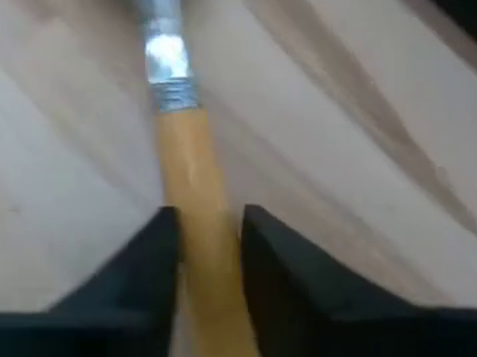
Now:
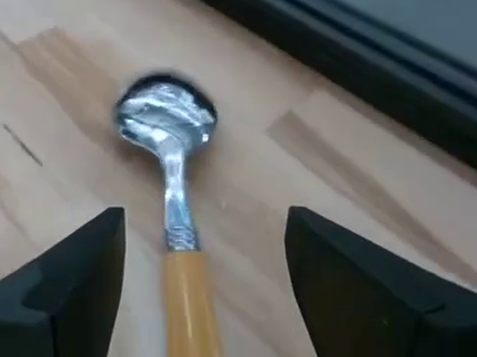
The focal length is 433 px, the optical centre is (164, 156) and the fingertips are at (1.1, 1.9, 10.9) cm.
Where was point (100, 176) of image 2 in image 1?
[12, 34]
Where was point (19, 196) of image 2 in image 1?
out of view
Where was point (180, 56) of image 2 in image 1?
out of view
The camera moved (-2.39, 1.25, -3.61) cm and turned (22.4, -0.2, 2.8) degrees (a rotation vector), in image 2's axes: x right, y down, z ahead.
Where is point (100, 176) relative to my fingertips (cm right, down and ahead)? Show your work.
Match in image 1: (12, 34)
Lens distortion: small
Corrected for the turn = (12, 34) rotated by (-22.4, 0.2, -2.8) degrees = (16, 214)
Shift in x = 16 - 100 = -84 px
Pixels from centre = 16 - 164 = -148 px
Depth = (focal length * move right - pixels from centre * move ahead) / shift = (433 * (-2.39) - (-148) * (-3.61)) / (-84) = (-1034.87 - 534.28) / (-84) = -1569.15 / (-84) = 18.7 cm
Right of the camera = (x - centre x) * depth / focal length = (100 - 164) * 18.7 / 433 = -2.8 cm
Down from the camera = (y - centre y) * depth / focal length = (176 - 156) * 18.7 / 433 = 0.9 cm
Offset = (right, down, depth) - fingertips = (-2.8, 0.9, 18.7) - (1.1, 1.9, 10.9) = (-3.9, -1.0, 7.8) cm
Would the fingertips close on that exact spot? no
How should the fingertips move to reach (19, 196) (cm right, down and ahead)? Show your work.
Match in image 1: out of view, so can't triangulate
Depth by eye: about 17.6 cm
Right of the camera = (x - centre x) * depth / focal length = (19 - 164) * 17.6 / 433 = -5.9 cm
Down from the camera = (y - centre y) * depth / focal length = (196 - 156) * 17.6 / 433 = 1.6 cm
Offset = (right, down, depth) - fingertips = (-5.9, 1.6, 17.6) - (1.1, 1.9, 10.9) = (-7.0, -0.3, 6.7) cm
Would the fingertips close on that exact spot? no
